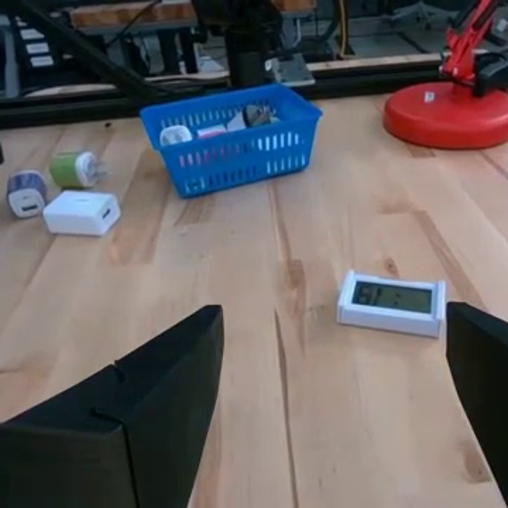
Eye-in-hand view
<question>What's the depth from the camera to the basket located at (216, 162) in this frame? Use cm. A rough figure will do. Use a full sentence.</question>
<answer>The depth of the basket located at (216, 162) is 40 centimeters.</answer>
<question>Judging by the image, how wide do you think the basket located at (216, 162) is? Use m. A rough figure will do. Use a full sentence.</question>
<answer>Measured across, the basket located at (216, 162) comes to 0.14 meters.</answer>
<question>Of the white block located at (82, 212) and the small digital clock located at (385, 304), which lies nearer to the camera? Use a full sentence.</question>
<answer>Between the white block located at (82, 212) and the small digital clock located at (385, 304), the one more in the foreground is the small digital clock.</answer>
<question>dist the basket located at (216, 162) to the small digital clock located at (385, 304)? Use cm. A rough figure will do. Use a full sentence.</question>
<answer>A string stretched from the basket located at (216, 162) to the small digital clock located at (385, 304) would measure 21 centimeters.</answer>
